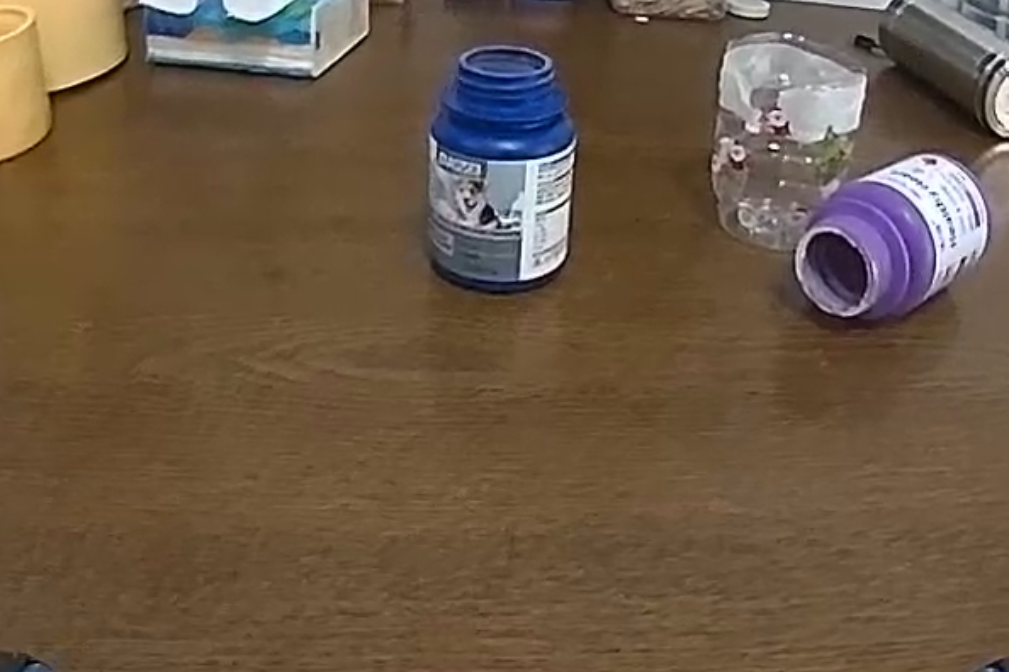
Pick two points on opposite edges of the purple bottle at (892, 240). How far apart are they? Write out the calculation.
Real size ≈ 6.1 cm
Opposite edges: (861, 178), (924, 302)
Size in the image = √((924 - 861)² + (302 - 178)²) = 139 px
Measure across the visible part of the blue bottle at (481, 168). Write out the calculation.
Real size ≈ 6.1 cm
Opposite edges: (428, 168), (573, 168)
Size in the image = 573 - 428 = 145 px
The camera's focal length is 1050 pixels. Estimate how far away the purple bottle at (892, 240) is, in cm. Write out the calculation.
Depth = focal length × real size / size in the image = 1050 × 6.1 / 139 = 46.1 cm
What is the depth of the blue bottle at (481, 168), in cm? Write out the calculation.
Depth = focal length × real size / size in the image = 1050 × 6.1 / 145 = 44.2 cm
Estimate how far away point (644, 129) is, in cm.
62.6
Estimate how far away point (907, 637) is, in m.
0.313
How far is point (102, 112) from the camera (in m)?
0.627
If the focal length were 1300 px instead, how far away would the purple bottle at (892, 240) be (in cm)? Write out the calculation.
Depth = focal length × real size / size in the image = 1300 × 6.1 / 139 = 57.1 cm
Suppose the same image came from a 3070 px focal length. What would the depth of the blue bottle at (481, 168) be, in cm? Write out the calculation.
Depth = focal length × real size / size in the image = 3070 × 6.1 / 145 = 129.2 cm
